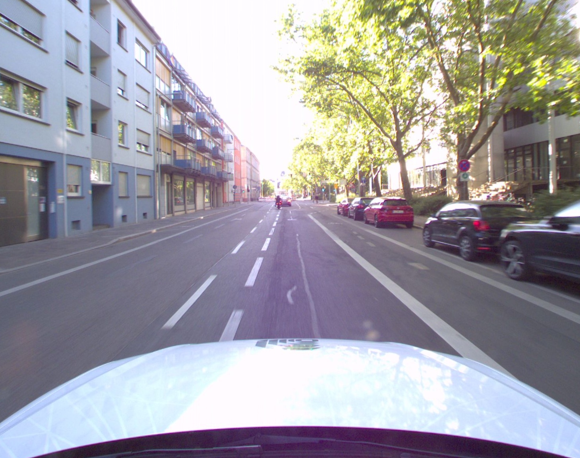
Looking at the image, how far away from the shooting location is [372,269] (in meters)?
8.05

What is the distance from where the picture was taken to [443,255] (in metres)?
10.1

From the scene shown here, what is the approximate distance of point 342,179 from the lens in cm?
5816

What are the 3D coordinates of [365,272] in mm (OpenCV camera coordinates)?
(1479, 824, 7763)

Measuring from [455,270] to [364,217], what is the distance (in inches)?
626

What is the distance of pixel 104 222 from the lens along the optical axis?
19.4 m

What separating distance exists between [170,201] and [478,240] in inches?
996

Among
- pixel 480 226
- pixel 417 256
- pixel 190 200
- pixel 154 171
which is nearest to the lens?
pixel 480 226

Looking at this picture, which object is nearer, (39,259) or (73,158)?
(39,259)

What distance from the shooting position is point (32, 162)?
13.8 metres

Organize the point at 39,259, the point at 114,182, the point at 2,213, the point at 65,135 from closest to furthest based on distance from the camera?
the point at 39,259
the point at 2,213
the point at 65,135
the point at 114,182

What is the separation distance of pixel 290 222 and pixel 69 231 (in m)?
11.2

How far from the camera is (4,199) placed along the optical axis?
12547 millimetres

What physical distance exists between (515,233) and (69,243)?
14126mm

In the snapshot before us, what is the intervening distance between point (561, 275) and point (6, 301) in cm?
883

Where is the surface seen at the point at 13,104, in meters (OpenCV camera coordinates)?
(-10.93, -4.84, 14.47)

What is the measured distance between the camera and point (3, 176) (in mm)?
12397

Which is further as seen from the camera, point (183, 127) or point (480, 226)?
point (183, 127)

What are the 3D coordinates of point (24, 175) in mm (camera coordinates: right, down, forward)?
(-9560, -1917, 13466)

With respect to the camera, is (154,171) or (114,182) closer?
(114,182)

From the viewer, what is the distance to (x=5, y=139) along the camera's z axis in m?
12.0

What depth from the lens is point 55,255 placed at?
37.7 feet

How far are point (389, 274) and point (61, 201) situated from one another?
13.7 m
